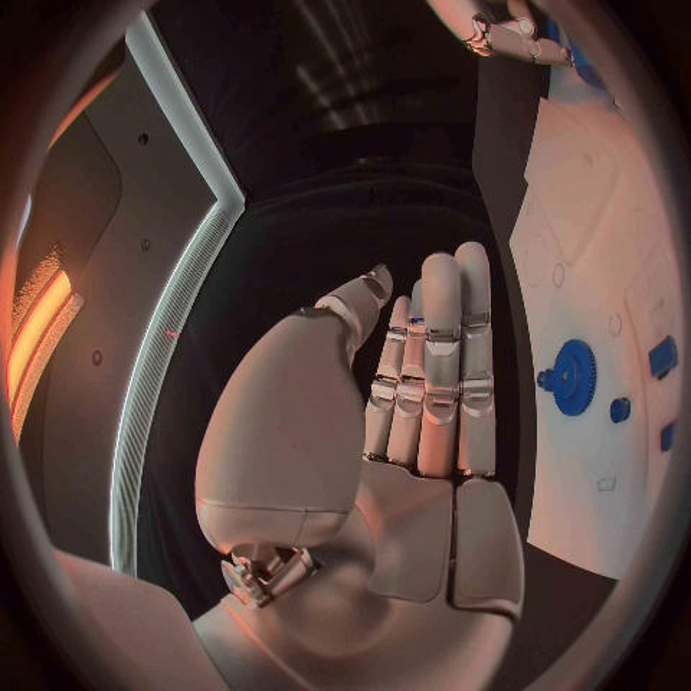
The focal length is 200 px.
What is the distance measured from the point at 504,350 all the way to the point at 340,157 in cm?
108.5

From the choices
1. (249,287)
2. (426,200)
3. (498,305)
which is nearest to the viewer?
(498,305)

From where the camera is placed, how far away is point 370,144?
0.812 metres

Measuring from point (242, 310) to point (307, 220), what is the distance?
44.6 cm

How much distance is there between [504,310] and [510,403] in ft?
0.699

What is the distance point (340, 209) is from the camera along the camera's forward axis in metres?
0.785

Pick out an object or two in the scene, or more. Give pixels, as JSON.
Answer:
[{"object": "board", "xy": [605, 245]}, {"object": "gear", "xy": [575, 377]}]

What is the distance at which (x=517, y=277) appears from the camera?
0.834 ft

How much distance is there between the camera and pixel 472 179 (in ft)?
2.071

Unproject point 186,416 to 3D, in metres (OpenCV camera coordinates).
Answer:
(-0.797, 0.274, 0.745)

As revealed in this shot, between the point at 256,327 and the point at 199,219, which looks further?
the point at 199,219

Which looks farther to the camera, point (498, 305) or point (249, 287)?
point (249, 287)

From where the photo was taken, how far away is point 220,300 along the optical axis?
90.5 cm

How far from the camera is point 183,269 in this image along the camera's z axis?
98.7 cm

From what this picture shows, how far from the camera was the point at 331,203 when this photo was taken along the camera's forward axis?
82.1 cm

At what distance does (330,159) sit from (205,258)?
0.980 meters

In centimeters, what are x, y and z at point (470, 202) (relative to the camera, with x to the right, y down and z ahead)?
(47.0, -44.9, 58.9)

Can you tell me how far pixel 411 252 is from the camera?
1.948 feet
